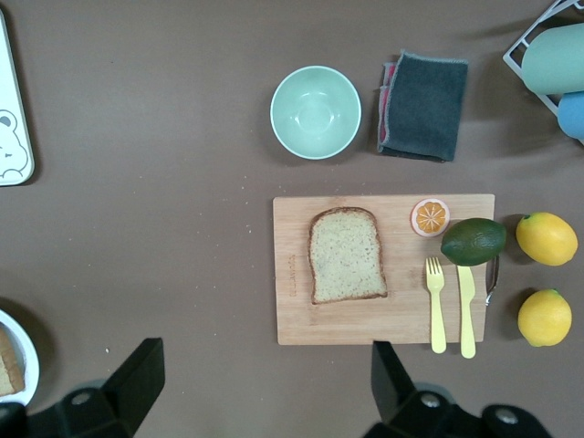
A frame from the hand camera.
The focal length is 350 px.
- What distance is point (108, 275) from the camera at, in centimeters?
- 57.1 cm
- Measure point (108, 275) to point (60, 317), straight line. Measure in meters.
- 0.116 m
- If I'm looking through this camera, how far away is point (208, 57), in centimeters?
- 50.8 cm
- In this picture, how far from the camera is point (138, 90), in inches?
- 20.4 in
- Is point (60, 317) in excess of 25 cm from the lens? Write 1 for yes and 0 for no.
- 1
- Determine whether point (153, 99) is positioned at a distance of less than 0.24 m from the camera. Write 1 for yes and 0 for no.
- 0
